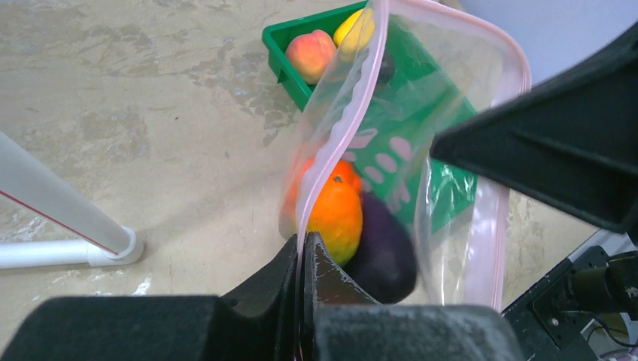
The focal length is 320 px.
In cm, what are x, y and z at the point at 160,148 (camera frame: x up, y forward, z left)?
(4.5, 41.9, 21.3)

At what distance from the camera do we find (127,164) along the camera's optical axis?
1.314ft

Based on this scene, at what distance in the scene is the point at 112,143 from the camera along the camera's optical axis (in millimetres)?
406

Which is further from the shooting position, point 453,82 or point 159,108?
point 159,108

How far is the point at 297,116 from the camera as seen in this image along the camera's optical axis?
49.6cm

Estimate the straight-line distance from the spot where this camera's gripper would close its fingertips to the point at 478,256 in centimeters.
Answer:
8.6

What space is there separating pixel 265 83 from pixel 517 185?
43.4cm

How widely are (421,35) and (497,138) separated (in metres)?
0.06

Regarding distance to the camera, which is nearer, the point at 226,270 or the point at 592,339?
the point at 226,270

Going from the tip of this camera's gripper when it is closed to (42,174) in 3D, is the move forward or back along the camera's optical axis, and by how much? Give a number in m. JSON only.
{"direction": "forward", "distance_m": 0.030}

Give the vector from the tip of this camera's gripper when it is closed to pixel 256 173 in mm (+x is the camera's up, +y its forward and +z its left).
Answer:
(38, 293, 85)

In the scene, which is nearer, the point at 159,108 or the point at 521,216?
the point at 159,108

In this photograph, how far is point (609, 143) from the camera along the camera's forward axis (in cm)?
12.0

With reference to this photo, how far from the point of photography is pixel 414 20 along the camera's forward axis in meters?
0.14

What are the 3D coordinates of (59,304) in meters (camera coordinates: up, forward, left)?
(-0.012, 0.032, 0.027)

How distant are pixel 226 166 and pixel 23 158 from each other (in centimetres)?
27.3

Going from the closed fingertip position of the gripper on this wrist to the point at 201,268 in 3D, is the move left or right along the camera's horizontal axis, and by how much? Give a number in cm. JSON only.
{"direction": "left", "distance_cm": 13.6}

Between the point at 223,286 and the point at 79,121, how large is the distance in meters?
0.28

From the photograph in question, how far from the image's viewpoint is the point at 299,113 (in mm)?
499

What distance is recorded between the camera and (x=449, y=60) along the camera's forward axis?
0.515ft

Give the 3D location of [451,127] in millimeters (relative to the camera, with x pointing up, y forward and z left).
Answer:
(26, 152, -60)

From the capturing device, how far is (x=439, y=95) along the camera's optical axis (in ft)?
0.55

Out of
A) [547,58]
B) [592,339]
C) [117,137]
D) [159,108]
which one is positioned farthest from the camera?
[547,58]

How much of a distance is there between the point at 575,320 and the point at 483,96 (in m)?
0.50

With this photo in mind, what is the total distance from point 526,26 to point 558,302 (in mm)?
561

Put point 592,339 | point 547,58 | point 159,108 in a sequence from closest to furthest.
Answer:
point 159,108
point 592,339
point 547,58

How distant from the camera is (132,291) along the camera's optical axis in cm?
34.9
